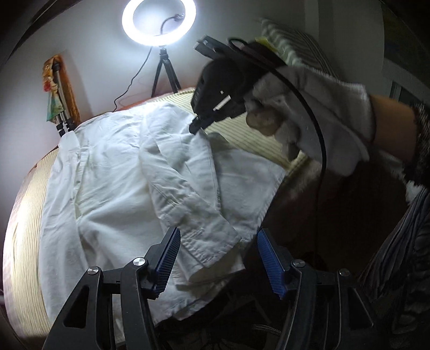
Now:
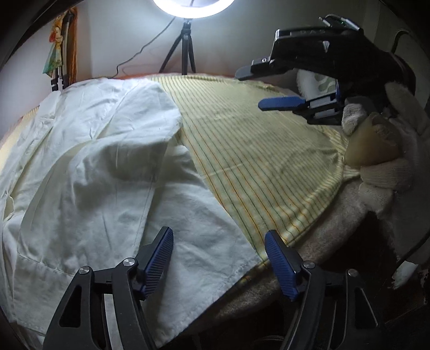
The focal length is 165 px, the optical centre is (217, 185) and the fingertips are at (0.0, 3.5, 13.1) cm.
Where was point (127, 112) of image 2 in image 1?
[157, 125]
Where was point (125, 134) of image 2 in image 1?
[168, 139]
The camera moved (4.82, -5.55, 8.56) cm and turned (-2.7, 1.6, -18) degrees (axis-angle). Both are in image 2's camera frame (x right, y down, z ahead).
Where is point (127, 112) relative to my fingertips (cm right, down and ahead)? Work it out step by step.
Same point in image 1: (157, 125)
Lens distortion: too large to triangulate
Estimated depth ≈ 19.4 cm
Right of the camera ≈ -12.9 cm
Down from the camera ≈ -10.4 cm
From the fingertips = (right, down, depth) - fingertips = (-12.9, -10.4, 19.4) - (0.0, 3.5, 13.1) = (-12.9, -13.9, 6.3) cm
If I closed now, would that point be between the fingertips? no
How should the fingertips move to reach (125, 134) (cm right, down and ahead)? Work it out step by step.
Same point in image 1: (168, 139)
Lens distortion: too large to triangulate
Estimated depth ≈ 15.1 cm
Right of the camera ≈ -9.8 cm
Down from the camera ≈ -5.5 cm
From the fingertips = (right, down, depth) - fingertips = (-9.8, -5.5, 15.1) - (0.0, 3.5, 13.1) = (-9.8, -9.0, 2.0) cm
If I closed now, would that point be between the fingertips? no
